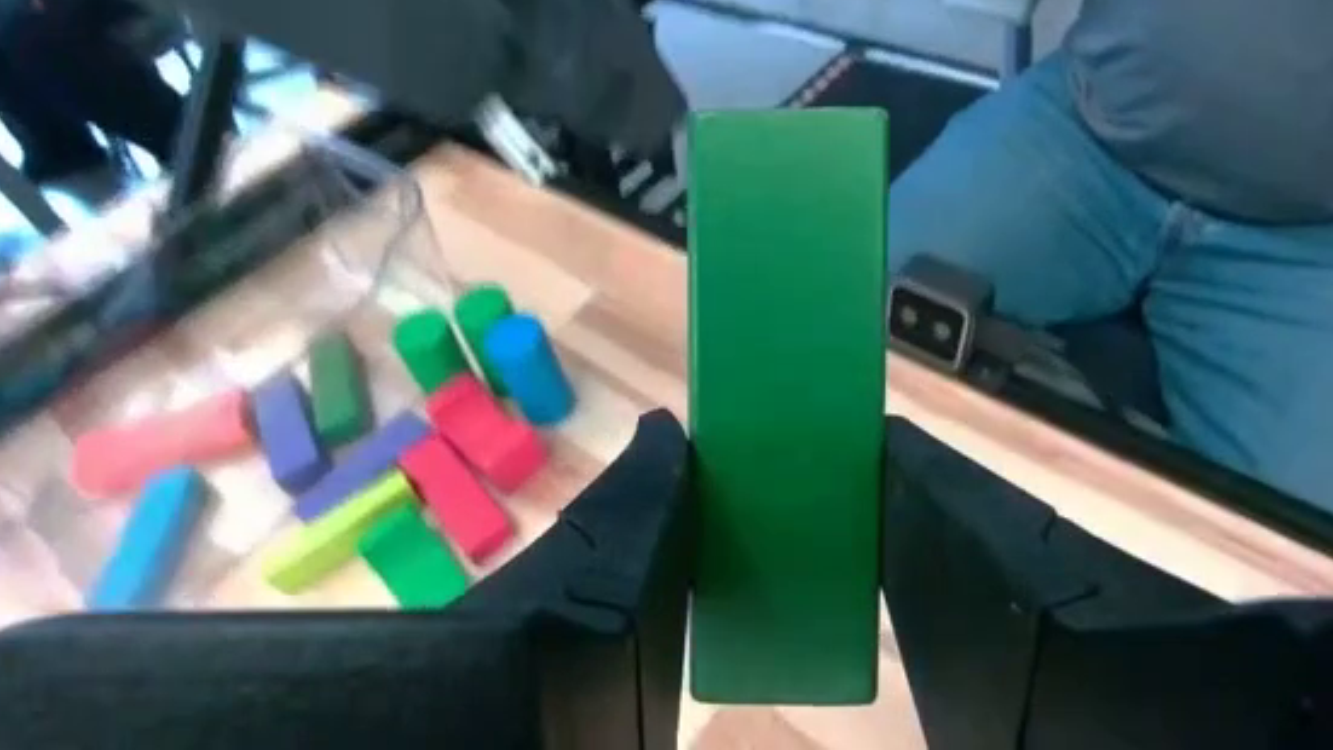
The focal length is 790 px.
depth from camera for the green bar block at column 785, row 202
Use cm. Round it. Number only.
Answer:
9
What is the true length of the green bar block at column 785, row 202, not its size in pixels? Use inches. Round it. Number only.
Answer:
3
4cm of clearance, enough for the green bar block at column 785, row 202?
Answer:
Yes.
